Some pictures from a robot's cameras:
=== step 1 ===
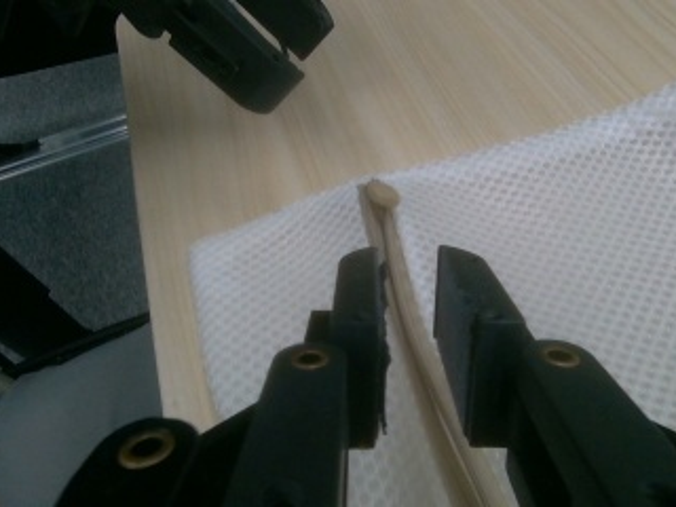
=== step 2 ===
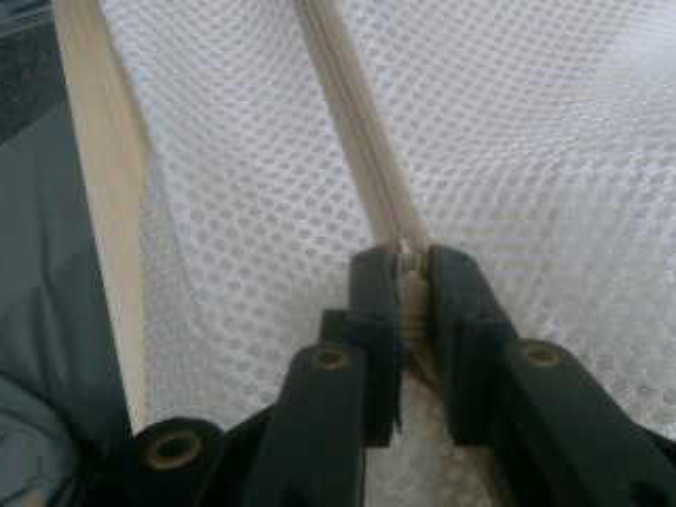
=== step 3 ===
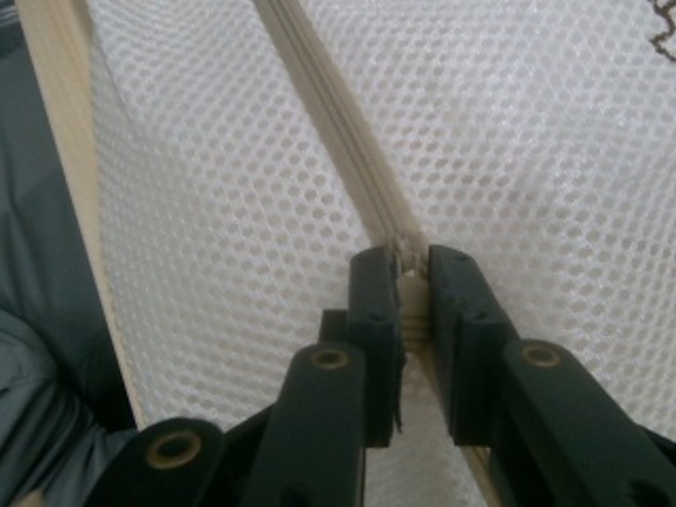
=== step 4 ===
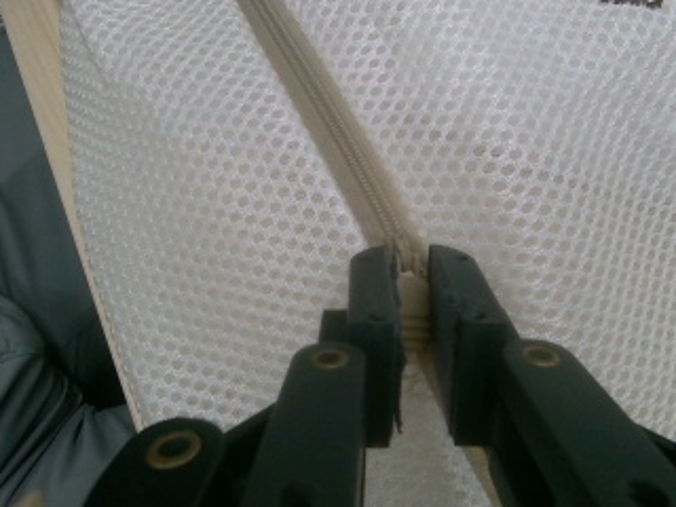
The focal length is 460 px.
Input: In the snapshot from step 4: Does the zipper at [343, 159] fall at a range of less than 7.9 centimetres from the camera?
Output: no
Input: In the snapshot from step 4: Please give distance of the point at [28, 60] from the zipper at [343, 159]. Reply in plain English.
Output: 12.7 centimetres or so.
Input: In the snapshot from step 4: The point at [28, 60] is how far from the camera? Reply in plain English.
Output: About 16.3 centimetres.
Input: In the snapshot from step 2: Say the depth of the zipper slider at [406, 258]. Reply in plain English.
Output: Around 9.9 centimetres.
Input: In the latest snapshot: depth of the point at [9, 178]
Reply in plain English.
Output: It's about 24.5 centimetres away.
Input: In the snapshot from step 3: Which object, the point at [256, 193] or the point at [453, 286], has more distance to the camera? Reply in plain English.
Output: Farther: the point at [256, 193]
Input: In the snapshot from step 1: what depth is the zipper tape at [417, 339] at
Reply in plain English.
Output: Depth: 14.7 centimetres.
